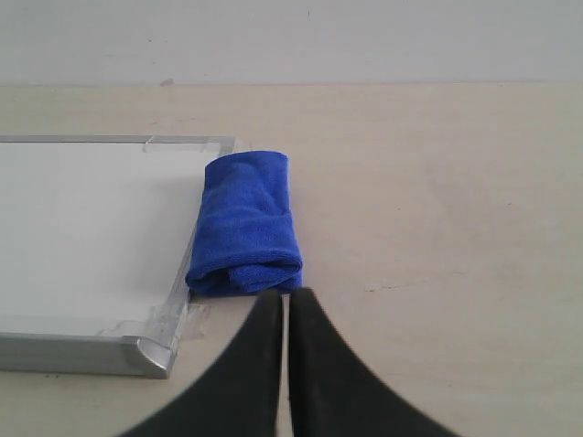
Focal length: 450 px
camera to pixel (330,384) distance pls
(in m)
0.075

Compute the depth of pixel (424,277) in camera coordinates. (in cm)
35.9

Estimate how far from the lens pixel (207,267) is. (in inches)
13.0

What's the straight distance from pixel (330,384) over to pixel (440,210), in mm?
375

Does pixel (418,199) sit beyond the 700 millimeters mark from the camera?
No

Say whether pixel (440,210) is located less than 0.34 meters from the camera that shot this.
No

